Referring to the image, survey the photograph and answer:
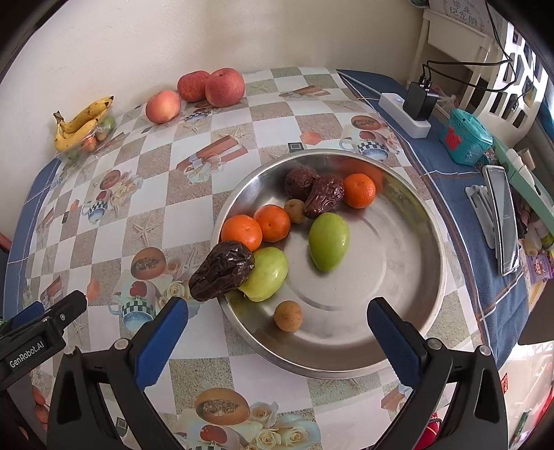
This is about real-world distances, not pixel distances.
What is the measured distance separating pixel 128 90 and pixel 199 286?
564 mm

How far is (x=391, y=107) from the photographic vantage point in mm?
304

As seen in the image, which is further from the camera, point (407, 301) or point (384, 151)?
point (384, 151)

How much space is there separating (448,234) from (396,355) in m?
0.226

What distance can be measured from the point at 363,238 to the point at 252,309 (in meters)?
0.135

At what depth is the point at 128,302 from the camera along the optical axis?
193 millimetres

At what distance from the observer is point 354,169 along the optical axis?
23.1 centimetres

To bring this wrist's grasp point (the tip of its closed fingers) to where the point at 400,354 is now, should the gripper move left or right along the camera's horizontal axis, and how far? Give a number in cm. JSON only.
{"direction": "right", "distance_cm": 5.0}

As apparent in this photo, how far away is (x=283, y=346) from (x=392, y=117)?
41.7 cm

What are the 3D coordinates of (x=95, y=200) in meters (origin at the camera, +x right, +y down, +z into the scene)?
(-0.311, -0.064, 0.263)

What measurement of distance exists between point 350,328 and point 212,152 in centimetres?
27.7

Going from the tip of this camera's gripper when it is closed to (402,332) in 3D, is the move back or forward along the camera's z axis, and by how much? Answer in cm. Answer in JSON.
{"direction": "back", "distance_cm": 6.0}

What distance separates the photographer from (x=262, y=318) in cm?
17.8

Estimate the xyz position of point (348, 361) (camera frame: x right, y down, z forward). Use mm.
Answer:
(60, 102, 146)

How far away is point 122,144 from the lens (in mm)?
318

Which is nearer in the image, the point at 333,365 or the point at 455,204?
the point at 333,365

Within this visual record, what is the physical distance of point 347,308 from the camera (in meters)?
0.187

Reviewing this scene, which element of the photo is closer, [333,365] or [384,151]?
[333,365]

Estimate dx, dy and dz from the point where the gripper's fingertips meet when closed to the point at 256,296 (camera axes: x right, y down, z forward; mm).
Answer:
(-17, 12, 40)

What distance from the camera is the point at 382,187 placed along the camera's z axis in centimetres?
22.3

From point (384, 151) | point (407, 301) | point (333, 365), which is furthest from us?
point (384, 151)

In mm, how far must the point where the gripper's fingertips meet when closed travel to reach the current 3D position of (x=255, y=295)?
44

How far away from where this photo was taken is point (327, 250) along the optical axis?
18.2 cm

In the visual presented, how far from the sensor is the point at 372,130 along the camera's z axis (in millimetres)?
277

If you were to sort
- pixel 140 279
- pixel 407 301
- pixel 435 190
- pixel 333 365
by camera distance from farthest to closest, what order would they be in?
pixel 435 190 > pixel 140 279 > pixel 407 301 > pixel 333 365

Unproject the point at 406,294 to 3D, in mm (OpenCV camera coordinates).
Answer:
(133, 58, 183)

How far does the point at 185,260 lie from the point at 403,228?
24.7cm
